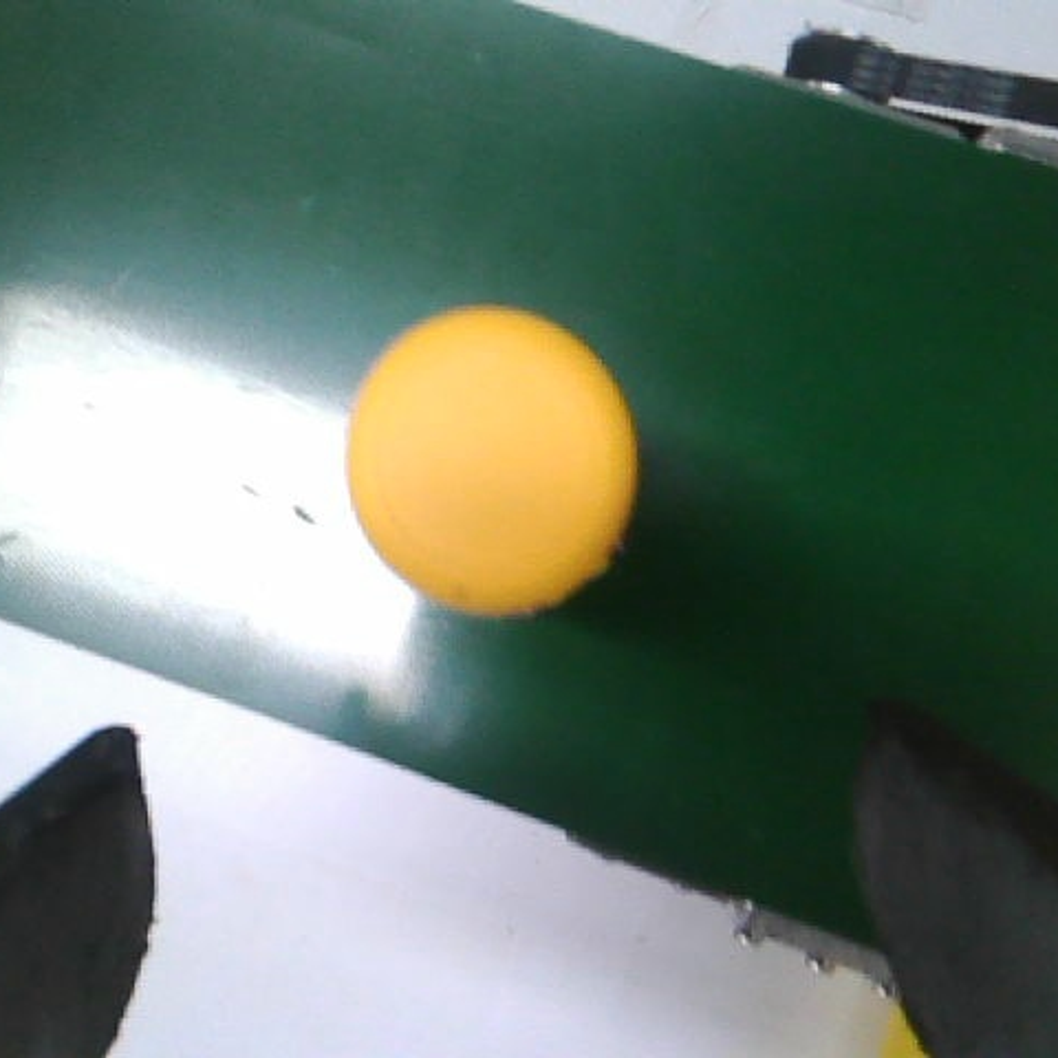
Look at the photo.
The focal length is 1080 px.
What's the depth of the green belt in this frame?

21.8 centimetres

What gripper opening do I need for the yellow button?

3.3 centimetres

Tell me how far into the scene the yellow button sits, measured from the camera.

12.1 centimetres

